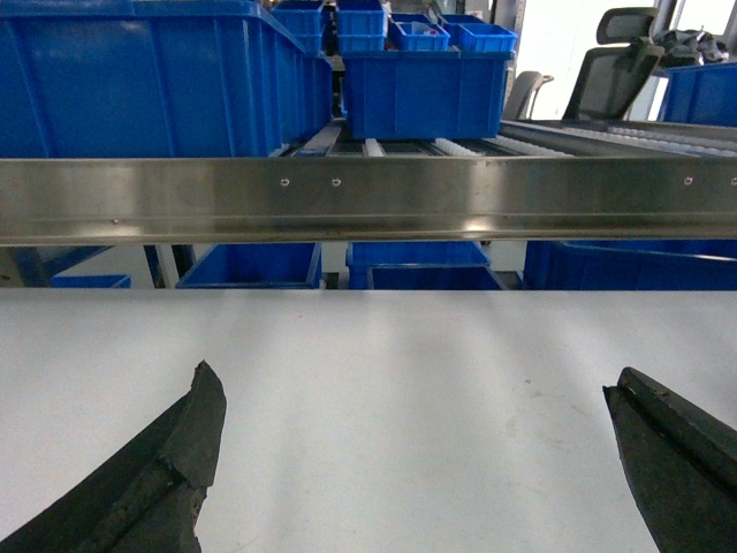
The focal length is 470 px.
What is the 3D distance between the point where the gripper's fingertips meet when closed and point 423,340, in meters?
0.440

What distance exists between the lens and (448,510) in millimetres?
353

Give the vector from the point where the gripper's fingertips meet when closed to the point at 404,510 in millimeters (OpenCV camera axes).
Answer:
(12, 147, 253)

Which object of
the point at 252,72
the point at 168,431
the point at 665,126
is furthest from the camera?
the point at 665,126

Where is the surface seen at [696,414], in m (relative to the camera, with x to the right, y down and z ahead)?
(0.058, 0.023, 0.084)

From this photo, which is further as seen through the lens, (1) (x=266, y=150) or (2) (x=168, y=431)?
(1) (x=266, y=150)

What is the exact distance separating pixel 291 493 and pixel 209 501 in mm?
63

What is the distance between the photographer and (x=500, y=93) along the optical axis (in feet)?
3.066

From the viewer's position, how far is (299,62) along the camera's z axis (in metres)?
0.817

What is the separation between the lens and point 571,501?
1.180 ft

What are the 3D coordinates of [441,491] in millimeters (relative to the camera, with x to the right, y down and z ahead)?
(51, 161, 367)

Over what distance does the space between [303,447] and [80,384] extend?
25.1cm

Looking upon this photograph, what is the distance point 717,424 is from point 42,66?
24.06 inches

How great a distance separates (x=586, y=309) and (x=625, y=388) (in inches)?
21.62

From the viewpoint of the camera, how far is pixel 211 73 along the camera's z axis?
0.480 m

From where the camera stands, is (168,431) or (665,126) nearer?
(168,431)

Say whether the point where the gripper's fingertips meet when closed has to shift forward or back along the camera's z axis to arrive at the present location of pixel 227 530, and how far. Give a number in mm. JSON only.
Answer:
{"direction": "forward", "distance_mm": 236}

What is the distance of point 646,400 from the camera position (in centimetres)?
8.7

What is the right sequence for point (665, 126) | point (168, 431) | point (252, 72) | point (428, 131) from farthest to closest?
point (665, 126), point (428, 131), point (252, 72), point (168, 431)

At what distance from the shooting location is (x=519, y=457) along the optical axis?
395 millimetres

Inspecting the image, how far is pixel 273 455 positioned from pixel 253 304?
0.803 feet

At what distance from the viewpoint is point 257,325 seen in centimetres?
55.8

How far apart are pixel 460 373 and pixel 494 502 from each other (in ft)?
0.489

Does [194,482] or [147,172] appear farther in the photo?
[147,172]

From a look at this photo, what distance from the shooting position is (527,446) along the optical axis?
405 mm

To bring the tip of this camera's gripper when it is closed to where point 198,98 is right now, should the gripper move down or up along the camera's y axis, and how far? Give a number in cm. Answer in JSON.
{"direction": "up", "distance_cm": 22.3}

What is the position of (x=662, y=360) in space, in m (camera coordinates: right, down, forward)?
(0.316, 0.080, 0.512)
